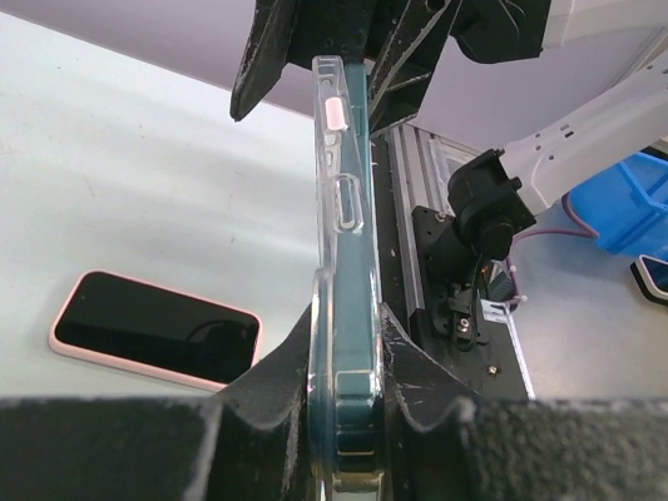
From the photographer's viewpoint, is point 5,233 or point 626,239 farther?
point 626,239

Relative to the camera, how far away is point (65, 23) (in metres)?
0.665

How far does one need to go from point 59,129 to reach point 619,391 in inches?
26.98

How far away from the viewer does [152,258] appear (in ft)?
1.460

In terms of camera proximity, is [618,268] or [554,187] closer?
[554,187]

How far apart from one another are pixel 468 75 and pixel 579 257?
0.330 m

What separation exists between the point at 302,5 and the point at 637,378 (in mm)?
591

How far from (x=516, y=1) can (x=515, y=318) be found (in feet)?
1.224

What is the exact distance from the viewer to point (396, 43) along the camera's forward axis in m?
0.220

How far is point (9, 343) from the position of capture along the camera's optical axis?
13.85 inches

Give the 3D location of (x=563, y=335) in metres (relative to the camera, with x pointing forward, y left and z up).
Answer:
(0.593, -0.284, -0.105)

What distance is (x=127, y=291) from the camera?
0.405m

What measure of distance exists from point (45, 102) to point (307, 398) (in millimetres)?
572

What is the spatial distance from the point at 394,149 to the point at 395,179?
73 millimetres

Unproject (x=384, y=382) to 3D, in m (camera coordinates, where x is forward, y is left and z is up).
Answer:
(0.086, -0.009, -0.023)

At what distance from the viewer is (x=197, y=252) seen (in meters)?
0.469

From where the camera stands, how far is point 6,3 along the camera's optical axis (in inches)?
25.48

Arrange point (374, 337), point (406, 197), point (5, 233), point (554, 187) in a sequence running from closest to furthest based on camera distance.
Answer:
point (374, 337) < point (5, 233) < point (554, 187) < point (406, 197)

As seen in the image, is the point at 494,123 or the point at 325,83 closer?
the point at 325,83

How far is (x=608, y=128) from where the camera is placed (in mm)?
411

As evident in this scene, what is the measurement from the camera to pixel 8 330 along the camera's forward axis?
358mm

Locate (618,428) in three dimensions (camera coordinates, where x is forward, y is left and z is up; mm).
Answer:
(32, -19, -12)

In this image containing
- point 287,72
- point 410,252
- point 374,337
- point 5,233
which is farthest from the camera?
point 287,72
